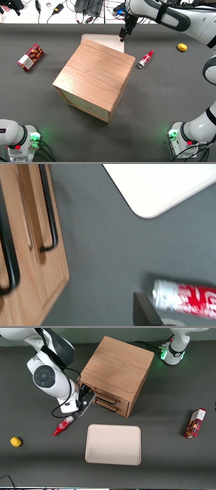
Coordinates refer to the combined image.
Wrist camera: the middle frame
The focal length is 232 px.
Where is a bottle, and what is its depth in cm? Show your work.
Position in the image: (209, 301)
Edges: (207, 317), (212, 288)
Size in pixels = sqrt((212 - 207)**2 + (317 - 288)**2) = 29 px
Actual size ~ 5.5 cm
Depth = focal length * actual size / size in pixels = 232 * 5.5 / 29 = 44.0 cm
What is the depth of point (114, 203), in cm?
46.0
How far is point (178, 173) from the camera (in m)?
0.427
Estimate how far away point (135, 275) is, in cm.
47.1
